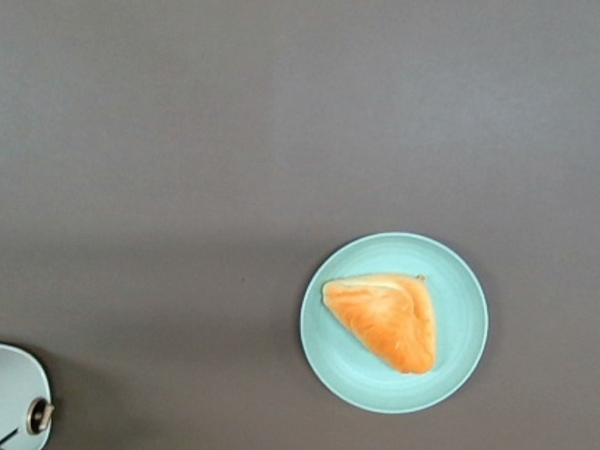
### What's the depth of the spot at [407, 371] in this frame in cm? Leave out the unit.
58.8

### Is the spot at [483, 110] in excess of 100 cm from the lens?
nope

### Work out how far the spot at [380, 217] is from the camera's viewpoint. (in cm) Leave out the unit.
60.1

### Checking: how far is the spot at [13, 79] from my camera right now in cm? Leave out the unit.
62.8

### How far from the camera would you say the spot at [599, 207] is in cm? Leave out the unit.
57.8

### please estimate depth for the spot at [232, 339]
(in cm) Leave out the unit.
63.1

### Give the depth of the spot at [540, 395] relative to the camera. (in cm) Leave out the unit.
60.1

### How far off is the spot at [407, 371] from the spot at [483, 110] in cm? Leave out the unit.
28.7

